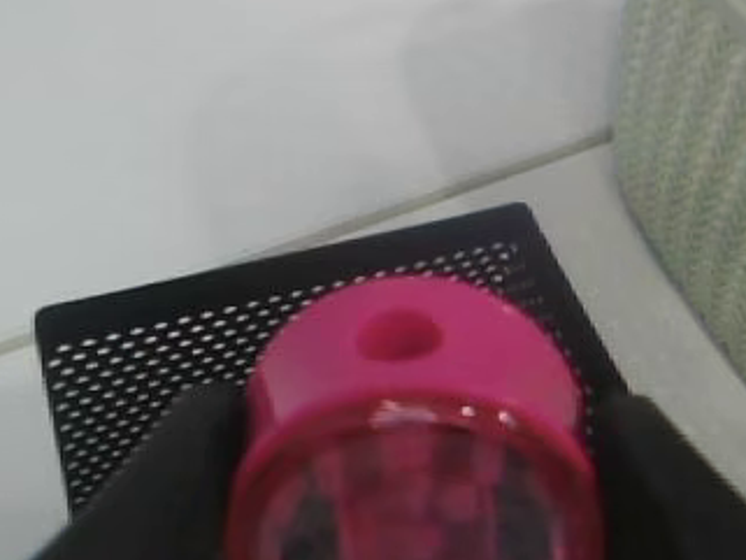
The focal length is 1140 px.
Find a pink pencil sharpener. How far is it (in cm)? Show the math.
Position in the image: (419, 519)
Opposite edges: (238, 476), (591, 469)
Size in pixels = sqrt((591 - 238)**2 + (476 - 469)**2) = 353 px
True size ~ 3.1 cm
Distance from the camera = focal length * true size / size in pixels = 1140 * 3.1 / 353 = 10.0 cm
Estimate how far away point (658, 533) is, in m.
0.09
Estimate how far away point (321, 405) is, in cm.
9.7
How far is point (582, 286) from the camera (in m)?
0.30
